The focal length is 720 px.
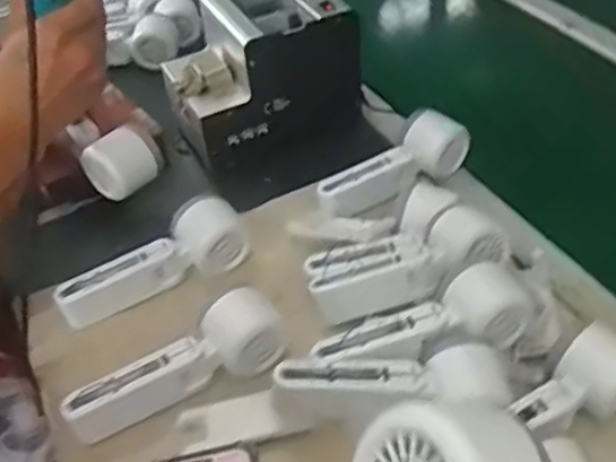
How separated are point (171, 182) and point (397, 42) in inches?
60.82

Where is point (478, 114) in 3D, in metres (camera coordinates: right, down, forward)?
(0.524, -0.357, 2.176)

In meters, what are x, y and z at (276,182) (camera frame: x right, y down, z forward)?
(-0.033, -0.052, 0.773)

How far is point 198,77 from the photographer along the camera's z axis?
2.451 ft

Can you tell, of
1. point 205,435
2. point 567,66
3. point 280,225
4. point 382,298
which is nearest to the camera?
point 205,435

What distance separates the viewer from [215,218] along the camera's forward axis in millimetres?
654

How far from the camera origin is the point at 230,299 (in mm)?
560

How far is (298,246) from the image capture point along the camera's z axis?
0.68 m

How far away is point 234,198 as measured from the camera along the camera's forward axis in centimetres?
76.7

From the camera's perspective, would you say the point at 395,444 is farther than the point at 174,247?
No

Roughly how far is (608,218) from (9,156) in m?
2.07

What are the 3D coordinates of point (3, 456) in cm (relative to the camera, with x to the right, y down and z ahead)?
(-29.4, 21.9, 72.9)

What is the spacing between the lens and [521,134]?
2.19 m

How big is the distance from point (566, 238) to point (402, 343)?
1.95m

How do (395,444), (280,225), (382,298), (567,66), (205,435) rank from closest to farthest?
(395,444)
(205,435)
(382,298)
(280,225)
(567,66)

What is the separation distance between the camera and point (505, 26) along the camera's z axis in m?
2.00

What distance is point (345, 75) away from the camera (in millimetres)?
752

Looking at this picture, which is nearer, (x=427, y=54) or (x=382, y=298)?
(x=382, y=298)

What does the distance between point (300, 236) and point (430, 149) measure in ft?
0.51

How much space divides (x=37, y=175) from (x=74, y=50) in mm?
170

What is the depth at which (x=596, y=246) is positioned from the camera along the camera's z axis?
2.29 metres

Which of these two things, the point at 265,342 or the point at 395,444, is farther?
the point at 265,342

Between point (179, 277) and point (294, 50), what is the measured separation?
252 mm
